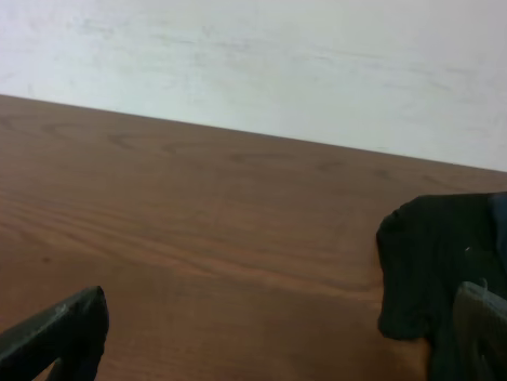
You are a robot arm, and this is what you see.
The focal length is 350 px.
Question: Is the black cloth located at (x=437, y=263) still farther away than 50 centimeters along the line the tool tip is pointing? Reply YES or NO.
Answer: NO

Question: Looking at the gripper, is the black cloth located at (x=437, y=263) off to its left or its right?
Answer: right

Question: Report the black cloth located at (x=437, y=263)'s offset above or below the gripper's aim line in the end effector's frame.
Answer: down 12.5 centimeters

